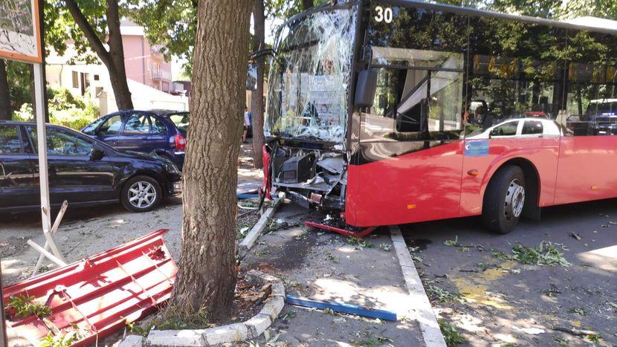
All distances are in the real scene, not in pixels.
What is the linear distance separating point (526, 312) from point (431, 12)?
3.69m

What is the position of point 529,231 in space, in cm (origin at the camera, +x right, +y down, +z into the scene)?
(355, 93, 713)

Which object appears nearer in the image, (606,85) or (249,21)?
(249,21)

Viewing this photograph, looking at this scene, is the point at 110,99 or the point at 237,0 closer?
the point at 237,0

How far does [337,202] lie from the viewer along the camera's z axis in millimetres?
5918

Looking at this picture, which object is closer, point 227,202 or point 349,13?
point 227,202

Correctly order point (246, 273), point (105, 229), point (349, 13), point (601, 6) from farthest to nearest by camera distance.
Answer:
point (601, 6)
point (105, 229)
point (349, 13)
point (246, 273)

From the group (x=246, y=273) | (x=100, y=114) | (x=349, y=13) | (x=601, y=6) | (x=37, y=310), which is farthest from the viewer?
(x=100, y=114)

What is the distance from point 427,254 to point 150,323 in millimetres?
3736

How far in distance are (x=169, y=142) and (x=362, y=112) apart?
5891 mm

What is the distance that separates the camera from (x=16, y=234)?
6316mm

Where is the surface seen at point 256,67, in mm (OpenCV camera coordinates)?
(-859, -1730, 7270)

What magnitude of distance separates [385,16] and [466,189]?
263cm

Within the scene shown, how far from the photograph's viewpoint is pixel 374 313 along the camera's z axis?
3908mm

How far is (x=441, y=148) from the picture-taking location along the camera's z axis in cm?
594

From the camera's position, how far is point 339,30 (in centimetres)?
569

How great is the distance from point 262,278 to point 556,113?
17.9 ft

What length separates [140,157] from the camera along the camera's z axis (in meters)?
7.56

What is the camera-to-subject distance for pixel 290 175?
6703 millimetres

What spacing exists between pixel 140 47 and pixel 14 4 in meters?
46.5

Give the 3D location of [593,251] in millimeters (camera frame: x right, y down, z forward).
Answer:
(3995, 1094, 6215)

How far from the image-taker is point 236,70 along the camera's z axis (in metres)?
3.39

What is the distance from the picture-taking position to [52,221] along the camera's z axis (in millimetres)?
7047
